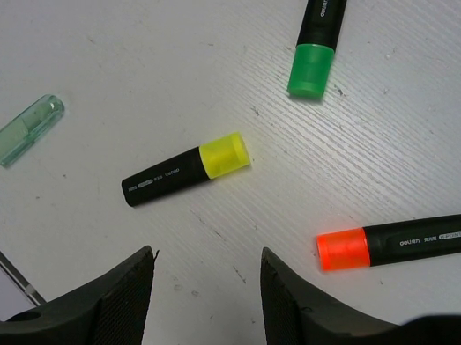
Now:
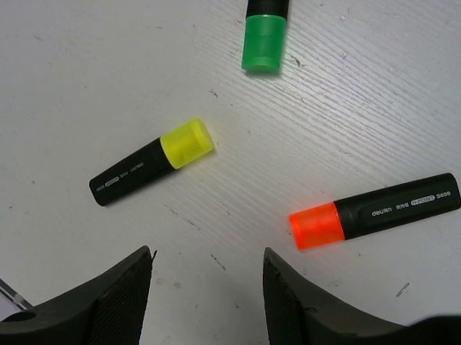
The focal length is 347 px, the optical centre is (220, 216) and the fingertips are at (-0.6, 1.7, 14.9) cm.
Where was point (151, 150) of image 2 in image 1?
[189, 158]
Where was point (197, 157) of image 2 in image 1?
[232, 169]
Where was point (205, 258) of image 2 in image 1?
[227, 269]
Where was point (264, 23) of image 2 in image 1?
[313, 52]
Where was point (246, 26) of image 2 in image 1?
[295, 53]
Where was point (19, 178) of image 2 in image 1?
[51, 170]
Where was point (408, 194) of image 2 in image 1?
[437, 228]
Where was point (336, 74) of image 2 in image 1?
[376, 107]
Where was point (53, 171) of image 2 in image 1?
[86, 167]
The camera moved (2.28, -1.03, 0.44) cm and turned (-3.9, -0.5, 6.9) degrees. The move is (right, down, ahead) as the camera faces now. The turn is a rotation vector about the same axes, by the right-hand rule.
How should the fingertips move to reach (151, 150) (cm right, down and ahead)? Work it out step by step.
Same point in image 1: (189, 158)
Lens distortion: small
With the camera's turn undone = (189, 158) rotated by (3.9, 0.5, -6.9) degrees = (183, 138)
Parallax in x = 183 − 151 = 32 px
Pixels from centre = 183 − 220 = -37 px
Depth = (focal length × move right − pixels from centre × move ahead) / parallax = (347 × 2.28 − (-37) × 0.44) / 32 = (791.16 − (-16.28)) / 32 = 807.44 / 32 = 25.2 cm
Right of the camera = (x − centre x) × depth / focal length = (151 − 220) × 25.2 / 347 = -5.0 cm
Down from the camera = (y − centre y) × depth / focal length = (150 − 216) × 25.2 / 347 = -4.8 cm
From the fingertips = (right, down, depth) − fingertips = (-5.0, -4.8, 25.2) − (-0.6, 1.7, 14.9) = (-4.4, -6.5, 10.3) cm
Is that point where the fingertips would close? no
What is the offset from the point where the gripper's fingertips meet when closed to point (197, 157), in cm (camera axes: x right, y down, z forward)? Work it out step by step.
Same point in image 1: (232, 169)
Lens distortion: small
With the camera's turn undone = (232, 169) rotated by (3.9, 0.5, -6.9) degrees = (228, 143)
Parallax in x = 228 − 197 = 31 px
Pixels from centre = 228 − 220 = 8 px
Depth = (focal length × move right − pixels from centre × move ahead) / parallax = (347 × 2.28 − 8 × 0.44) / 31 = (791.16 − 3.52) / 31 = 787.64 / 31 = 25.4 cm
Right of the camera = (x − centre x) × depth / focal length = (197 − 220) × 25.4 / 347 = -1.7 cm
Down from the camera = (y − centre y) × depth / focal length = (157 − 216) × 25.4 / 347 = -4.3 cm
From the fingertips = (right, down, depth) − fingertips = (-1.7, -4.3, 25.4) − (-0.6, 1.7, 14.9) = (-1.1, -6.0, 10.5) cm
Is that point where the fingertips would close? no
